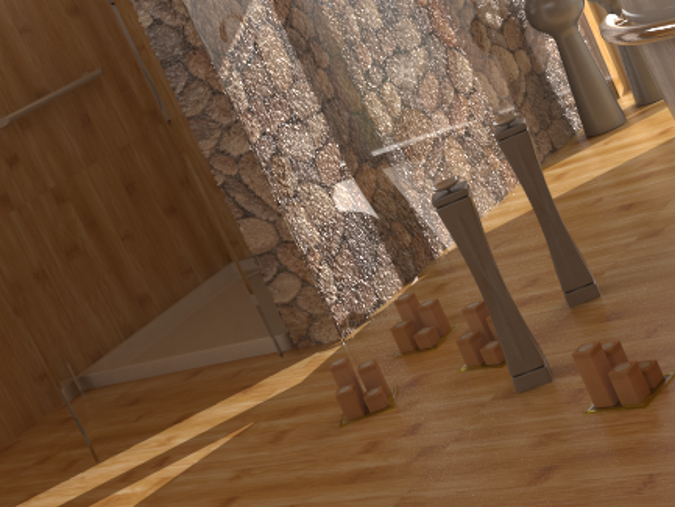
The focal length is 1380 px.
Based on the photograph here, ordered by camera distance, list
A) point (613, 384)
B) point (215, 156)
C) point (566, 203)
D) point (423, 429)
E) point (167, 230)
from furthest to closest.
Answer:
point (167, 230) → point (566, 203) → point (215, 156) → point (423, 429) → point (613, 384)

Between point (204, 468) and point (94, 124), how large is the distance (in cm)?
197

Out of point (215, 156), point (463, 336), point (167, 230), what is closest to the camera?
point (463, 336)

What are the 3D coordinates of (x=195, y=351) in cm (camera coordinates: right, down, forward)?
(-45, 31, 433)

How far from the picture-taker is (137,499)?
3.41 m

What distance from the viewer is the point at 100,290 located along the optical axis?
4.89 metres

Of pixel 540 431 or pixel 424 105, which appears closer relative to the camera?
pixel 540 431

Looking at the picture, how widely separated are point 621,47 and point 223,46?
1.85 m

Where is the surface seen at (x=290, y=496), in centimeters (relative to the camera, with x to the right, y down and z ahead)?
(-10, 53, 301)

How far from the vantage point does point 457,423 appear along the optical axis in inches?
118

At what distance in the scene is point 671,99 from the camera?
329 cm

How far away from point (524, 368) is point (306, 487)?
532 millimetres

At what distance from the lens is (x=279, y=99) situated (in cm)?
389

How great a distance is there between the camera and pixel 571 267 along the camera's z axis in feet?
11.1

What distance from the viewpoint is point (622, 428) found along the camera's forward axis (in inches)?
104

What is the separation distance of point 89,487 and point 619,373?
158 centimetres

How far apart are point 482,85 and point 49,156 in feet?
4.99

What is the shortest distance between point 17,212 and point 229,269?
98 centimetres

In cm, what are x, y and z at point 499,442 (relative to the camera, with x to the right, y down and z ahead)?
(32, 38, 282)

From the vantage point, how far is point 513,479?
2.64 m

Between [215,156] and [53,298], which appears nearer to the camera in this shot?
[215,156]

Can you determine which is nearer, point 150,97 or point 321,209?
point 321,209

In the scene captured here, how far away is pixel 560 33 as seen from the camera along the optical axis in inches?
193
